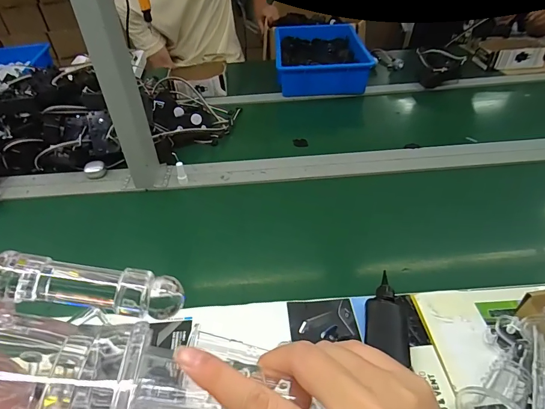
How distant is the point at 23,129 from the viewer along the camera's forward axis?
0.792m

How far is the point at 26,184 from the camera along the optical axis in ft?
2.513

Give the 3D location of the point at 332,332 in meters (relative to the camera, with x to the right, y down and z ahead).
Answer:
(0.082, 0.177, 0.496)

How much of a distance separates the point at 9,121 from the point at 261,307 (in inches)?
28.38

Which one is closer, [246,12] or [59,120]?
[59,120]

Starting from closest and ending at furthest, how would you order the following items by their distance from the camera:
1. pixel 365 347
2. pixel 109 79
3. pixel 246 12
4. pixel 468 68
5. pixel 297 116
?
pixel 365 347
pixel 109 79
pixel 297 116
pixel 468 68
pixel 246 12

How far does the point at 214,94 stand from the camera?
1.069m

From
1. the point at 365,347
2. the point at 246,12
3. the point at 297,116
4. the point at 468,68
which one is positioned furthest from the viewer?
the point at 246,12

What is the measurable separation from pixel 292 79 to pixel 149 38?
68.2 centimetres

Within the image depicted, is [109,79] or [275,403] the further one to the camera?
[109,79]

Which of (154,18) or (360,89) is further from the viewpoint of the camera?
(154,18)

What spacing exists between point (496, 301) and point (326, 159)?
1.379ft

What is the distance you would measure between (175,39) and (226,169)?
0.884 m

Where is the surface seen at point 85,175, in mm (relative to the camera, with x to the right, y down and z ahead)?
(-424, -65, 784)

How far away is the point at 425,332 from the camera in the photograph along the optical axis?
499 millimetres

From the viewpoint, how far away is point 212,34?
1432 millimetres

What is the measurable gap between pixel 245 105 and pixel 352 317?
2.375ft

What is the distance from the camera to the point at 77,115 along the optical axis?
2.652 ft

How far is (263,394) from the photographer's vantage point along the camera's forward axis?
0.492 feet

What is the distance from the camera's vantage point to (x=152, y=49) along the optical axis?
137.4 centimetres

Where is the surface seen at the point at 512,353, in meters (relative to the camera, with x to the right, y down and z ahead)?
(0.288, 0.180, 0.444)

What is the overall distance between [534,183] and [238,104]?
74.9 cm

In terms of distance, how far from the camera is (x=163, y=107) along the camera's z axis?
88.7cm
